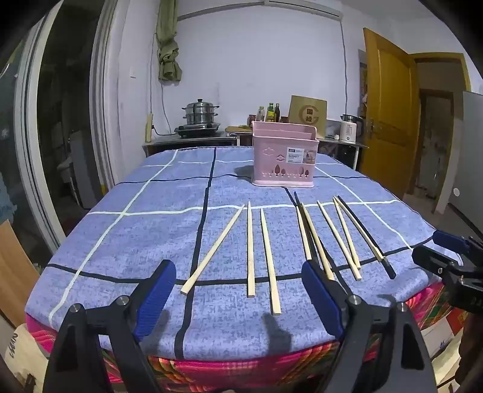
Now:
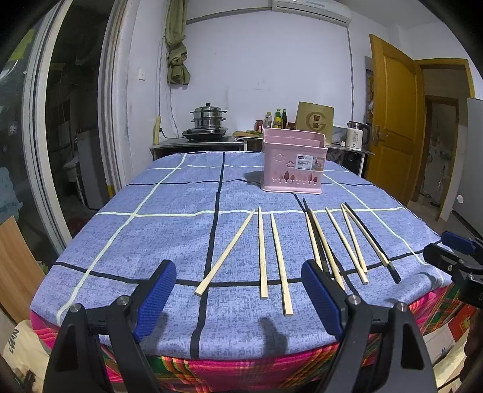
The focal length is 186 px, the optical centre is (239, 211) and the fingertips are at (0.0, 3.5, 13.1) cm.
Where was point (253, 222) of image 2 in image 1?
[242, 217]
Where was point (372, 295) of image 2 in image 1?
[366, 291]
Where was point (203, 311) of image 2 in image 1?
[188, 311]
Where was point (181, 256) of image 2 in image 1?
[168, 254]
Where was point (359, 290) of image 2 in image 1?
[351, 287]
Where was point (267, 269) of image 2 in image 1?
[254, 266]
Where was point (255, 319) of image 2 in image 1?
[241, 319]
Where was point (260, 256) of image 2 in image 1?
[248, 253]
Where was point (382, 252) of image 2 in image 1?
[377, 246]
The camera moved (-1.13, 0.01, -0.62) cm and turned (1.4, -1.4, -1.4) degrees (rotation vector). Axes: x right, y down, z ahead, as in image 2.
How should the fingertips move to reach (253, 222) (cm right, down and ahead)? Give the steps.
Match in image 1: (242, 217)
Lens distortion: small
Without the rotation = (242, 217) rotated by (-1.4, 1.4, 1.4) degrees = (246, 222)
Parallax in x = 246 - 253 = -7 px, too small to triangulate
Depth ~ 29.6 cm
Right of the camera = (x - centre x) * depth / focal length = (253 - 239) * 29.6 / 186 = 2.2 cm
Down from the camera = (y - centre y) * depth / focal length = (222 - 211) * 29.6 / 186 = 1.8 cm
Offset = (right, down, depth) - fingertips = (2.2, 1.8, 29.6) - (0.0, 3.5, 13.1) = (2.2, -1.7, 16.5) cm
Between the fingers? no
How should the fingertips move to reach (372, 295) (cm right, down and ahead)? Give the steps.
Match in image 1: (366, 291)
Lens distortion: too large to triangulate
Depth ~ 15.5 cm
Right of the camera ~ 15.2 cm
Down from the camera ~ 9.5 cm
Offset = (right, down, depth) - fingertips = (15.2, 9.5, 15.5) - (0.0, 3.5, 13.1) = (15.2, 6.0, 2.4) cm
Between the fingers? no
